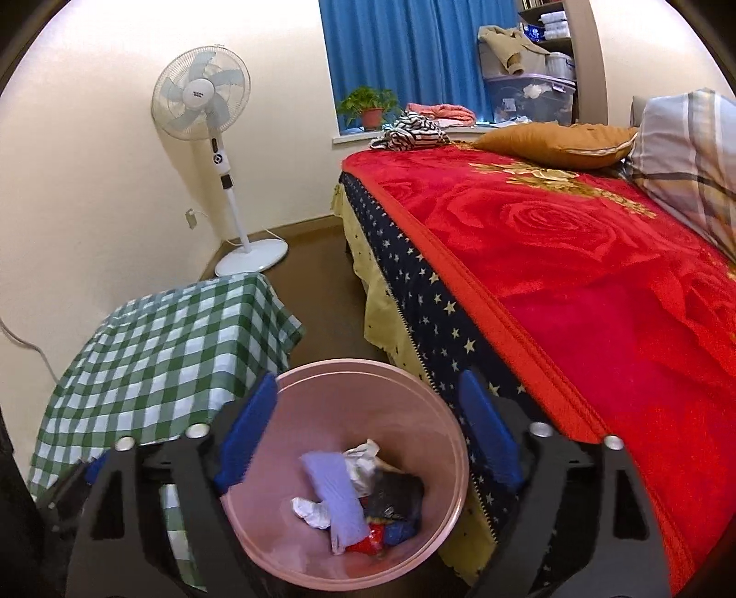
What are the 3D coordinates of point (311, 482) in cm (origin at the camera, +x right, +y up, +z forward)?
(-8.3, -26.7, 35.2)

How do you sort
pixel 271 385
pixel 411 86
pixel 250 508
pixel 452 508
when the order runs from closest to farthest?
pixel 271 385
pixel 452 508
pixel 250 508
pixel 411 86

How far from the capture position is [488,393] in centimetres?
9.1

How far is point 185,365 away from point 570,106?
2.580m

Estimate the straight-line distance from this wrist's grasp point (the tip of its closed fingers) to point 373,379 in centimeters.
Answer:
19.9

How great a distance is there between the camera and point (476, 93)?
1709 millimetres

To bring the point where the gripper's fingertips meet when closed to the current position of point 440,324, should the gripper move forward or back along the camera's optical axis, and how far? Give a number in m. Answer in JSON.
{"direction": "forward", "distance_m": 0.109}

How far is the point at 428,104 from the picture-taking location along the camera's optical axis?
1724 mm

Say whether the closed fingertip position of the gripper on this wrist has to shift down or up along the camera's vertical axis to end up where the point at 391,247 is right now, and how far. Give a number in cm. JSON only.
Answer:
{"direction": "up", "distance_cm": 10.6}

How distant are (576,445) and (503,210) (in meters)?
0.280

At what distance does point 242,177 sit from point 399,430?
1447 mm

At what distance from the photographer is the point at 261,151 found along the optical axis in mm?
1244

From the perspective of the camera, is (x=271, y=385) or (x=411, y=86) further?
(x=411, y=86)

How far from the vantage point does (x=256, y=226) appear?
146.8 cm

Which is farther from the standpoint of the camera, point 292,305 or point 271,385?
point 292,305

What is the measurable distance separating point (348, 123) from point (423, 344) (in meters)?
1.700

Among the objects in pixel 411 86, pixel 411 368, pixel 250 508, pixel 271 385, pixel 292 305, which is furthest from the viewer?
pixel 411 86

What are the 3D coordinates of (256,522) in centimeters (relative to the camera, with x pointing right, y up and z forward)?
(-11.7, -23.3, 21.3)

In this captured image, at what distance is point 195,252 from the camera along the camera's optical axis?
114.9 cm

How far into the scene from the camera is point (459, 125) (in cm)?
133.5

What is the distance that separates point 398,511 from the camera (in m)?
0.316

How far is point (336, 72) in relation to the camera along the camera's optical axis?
1502mm

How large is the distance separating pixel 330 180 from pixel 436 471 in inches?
57.89

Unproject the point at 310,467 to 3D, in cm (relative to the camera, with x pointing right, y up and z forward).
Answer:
(-8.3, -24.2, 35.8)

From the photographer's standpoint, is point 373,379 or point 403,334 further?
point 403,334

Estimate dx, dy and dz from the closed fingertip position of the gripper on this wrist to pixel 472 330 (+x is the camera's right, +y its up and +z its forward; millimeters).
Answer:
(73, 16, 62)

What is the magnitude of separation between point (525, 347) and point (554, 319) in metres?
0.031
